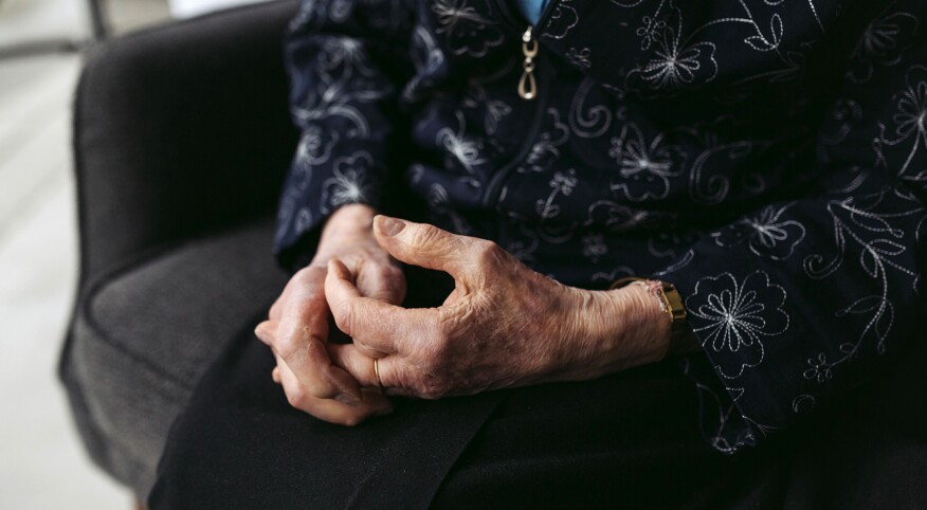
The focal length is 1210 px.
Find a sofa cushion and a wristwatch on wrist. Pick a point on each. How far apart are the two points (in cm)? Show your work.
Sofa cushion: at (165, 338), depth ≈ 93.8 cm
Wristwatch on wrist: at (671, 310), depth ≈ 75.7 cm
Gap in the image plane ≈ 36.3 cm
Depth gap = 93.8 - 75.7 = 18.1 cm
Total distance = √(gap in the image plane² + depth gap²) = √(36.3² + 18.1²) = 40.6 cm
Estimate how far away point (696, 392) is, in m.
0.775
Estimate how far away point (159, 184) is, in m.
1.039
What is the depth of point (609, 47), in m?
0.764
